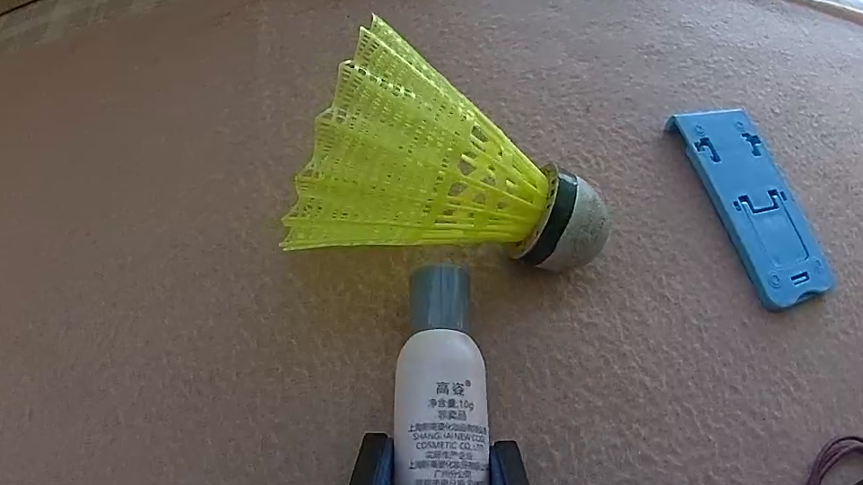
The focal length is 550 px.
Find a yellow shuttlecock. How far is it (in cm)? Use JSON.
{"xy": [409, 164], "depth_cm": 11.4}
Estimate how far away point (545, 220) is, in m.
0.13
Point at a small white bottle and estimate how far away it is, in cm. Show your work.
Pixel: (439, 407)
Opposite edges: (394, 421), (487, 422)
Apparent size = √((487 - 394)² + (422 - 421)²) = 93 px
Physical size ≈ 2.0 cm
Distance from the camera = focal length × physical size / apparent size = 550 × 2.0 / 93 = 11.8 cm
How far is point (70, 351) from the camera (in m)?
0.13
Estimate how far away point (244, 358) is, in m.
0.14
